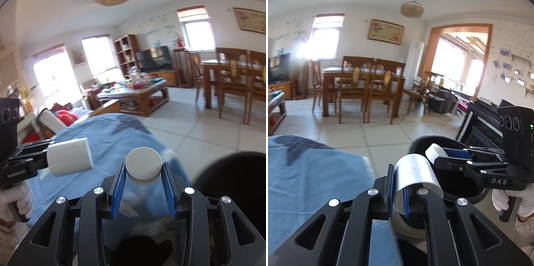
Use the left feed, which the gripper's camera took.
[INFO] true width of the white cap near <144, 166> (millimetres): 36
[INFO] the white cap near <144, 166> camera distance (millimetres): 117
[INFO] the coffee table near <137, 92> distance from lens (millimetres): 2003
